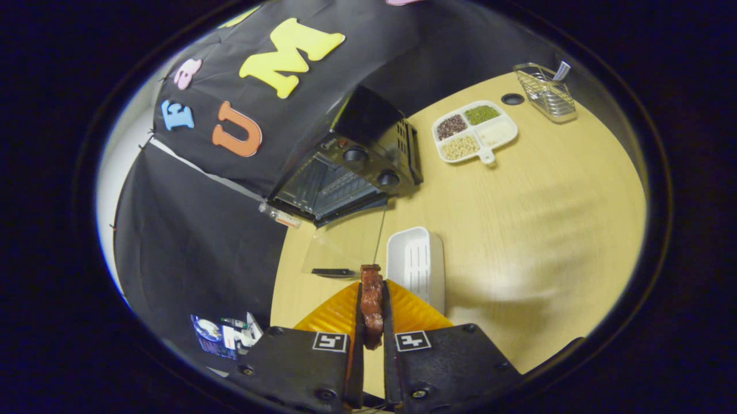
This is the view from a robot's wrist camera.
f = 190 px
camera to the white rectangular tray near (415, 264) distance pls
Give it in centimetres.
Around 25.3cm.
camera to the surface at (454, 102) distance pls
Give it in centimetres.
Around 36.5cm.
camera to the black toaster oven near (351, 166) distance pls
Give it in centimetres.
Around 27.1cm.
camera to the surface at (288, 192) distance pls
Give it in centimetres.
Around 46.8cm.
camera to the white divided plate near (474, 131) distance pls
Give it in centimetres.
Around 26.9cm.
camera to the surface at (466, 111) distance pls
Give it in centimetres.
Around 30.1cm.
